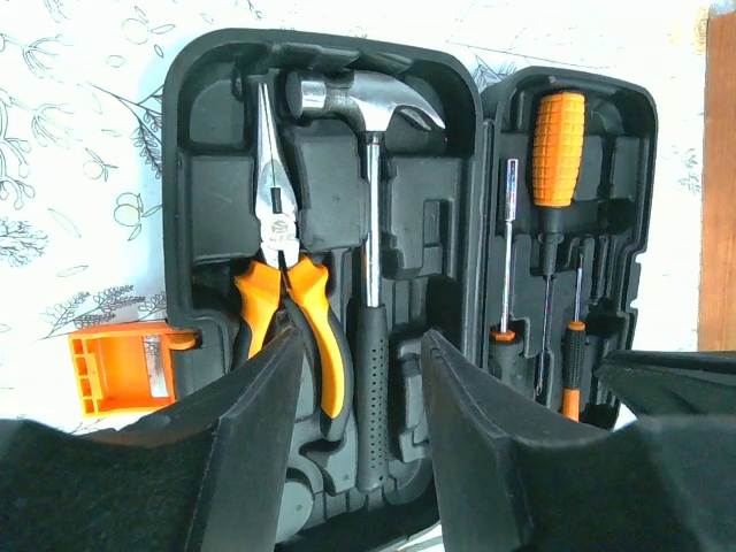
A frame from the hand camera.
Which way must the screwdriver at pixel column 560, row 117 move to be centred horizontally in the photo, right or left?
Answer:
left
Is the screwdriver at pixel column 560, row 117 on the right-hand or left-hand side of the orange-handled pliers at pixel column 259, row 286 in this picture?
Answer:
right
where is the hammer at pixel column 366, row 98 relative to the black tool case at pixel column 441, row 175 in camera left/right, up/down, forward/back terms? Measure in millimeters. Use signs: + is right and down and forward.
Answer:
(-35, -27, -25)
